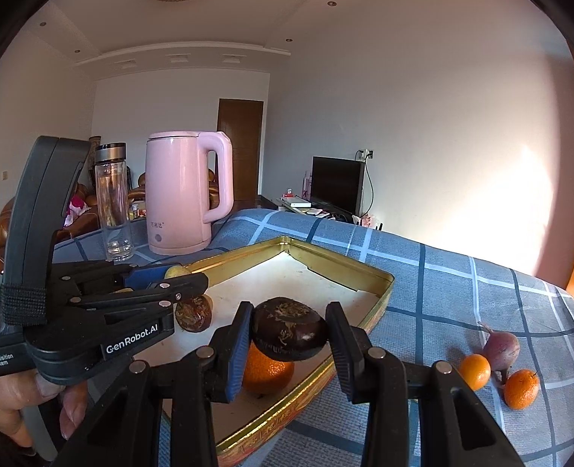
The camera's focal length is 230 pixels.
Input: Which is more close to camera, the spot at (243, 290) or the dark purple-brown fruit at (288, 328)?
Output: The dark purple-brown fruit at (288, 328), I think.
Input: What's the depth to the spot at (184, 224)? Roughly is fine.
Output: Approximately 39 cm.
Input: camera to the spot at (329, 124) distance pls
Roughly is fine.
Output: Approximately 227 cm.
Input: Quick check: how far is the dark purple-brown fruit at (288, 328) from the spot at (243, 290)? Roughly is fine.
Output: It comes to 21 cm.
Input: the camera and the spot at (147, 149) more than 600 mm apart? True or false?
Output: false
